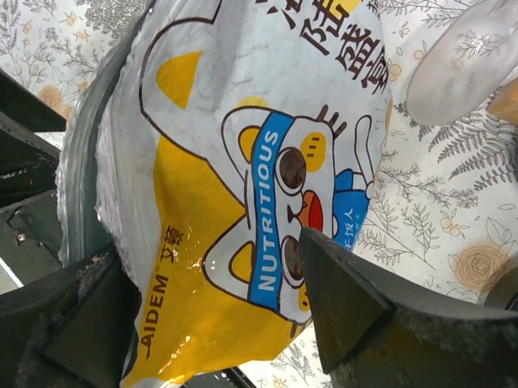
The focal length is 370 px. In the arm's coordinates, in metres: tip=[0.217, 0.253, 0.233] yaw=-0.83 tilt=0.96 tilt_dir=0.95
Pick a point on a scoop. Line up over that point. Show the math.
Scoop: at (483, 44)
Going straight down, the gripper lands at: (230, 233)
Offset right in the picture: about 0.177 m
Offset up in the picture: about 0.158 m
Picture right, in the arm's axes = (cos(yaw), sin(yaw)) = (cos(-0.83), sin(-0.83)) = (0.675, -0.738)
Picture up, in the arm's axes = (-sin(yaw), cos(yaw)) = (0.738, 0.675)
Move = offset right * picture right + offset up * picture up = 0.177 * (0.675, -0.738) + 0.158 * (0.738, 0.675) = (0.236, -0.024) m
New position = tip + move = (0.217, 0.253) + (0.236, -0.024) = (0.453, 0.229) m
Distance to move = sqrt(0.236^2 + (-0.024)^2) = 0.237 m
Lined up already (within 0.02 m)? 0.237 >= 0.02, so no
